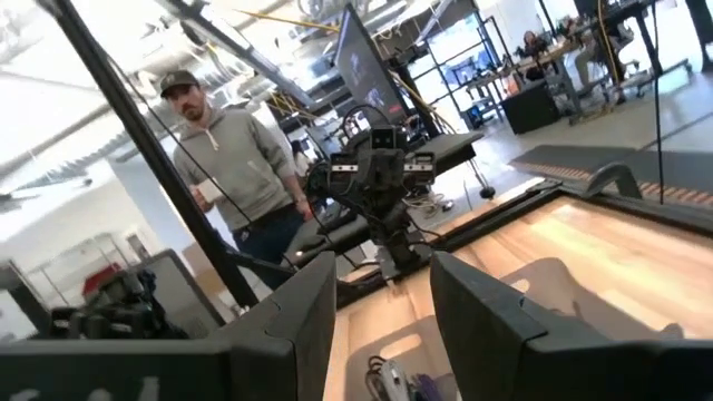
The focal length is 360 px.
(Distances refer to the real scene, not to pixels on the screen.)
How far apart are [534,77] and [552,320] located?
246.25 inches

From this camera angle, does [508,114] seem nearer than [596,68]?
No

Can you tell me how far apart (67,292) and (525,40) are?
24.861 feet

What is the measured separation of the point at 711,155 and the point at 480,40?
4050mm

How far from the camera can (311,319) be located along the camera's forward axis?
70 millimetres

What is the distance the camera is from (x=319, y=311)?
0.08m

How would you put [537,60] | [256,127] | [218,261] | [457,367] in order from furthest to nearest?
[537,60] > [256,127] > [218,261] > [457,367]

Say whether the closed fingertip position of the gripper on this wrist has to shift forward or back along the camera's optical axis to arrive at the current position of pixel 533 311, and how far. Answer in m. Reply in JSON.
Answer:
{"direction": "back", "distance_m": 0.041}

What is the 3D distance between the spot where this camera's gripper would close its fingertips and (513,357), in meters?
0.05

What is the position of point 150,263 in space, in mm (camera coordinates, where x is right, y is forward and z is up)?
(-1066, 1896, -314)

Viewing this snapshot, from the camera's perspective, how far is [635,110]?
3812 mm

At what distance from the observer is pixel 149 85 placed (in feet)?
15.64

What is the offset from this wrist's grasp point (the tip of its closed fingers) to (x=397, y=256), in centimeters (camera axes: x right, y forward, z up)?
(8.9, 71.6, -10.2)

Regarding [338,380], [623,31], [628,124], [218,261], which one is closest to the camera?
[338,380]

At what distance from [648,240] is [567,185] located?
0.28 m

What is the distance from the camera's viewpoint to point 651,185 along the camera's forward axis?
2362 millimetres

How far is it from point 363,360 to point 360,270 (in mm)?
514

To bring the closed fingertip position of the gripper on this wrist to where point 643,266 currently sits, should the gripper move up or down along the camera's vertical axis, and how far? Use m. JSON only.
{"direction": "down", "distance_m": 0.065}

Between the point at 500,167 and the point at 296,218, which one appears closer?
the point at 296,218

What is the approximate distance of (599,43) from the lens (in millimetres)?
4510

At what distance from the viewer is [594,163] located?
3.13m

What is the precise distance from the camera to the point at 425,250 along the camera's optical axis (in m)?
0.82

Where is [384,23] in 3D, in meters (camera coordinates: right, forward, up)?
(0.497, 5.687, 2.835)

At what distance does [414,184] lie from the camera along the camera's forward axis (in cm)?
63.4

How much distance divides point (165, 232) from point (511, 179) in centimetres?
477.2

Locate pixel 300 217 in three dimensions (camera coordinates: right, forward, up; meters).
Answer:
(-0.287, 1.959, -0.076)
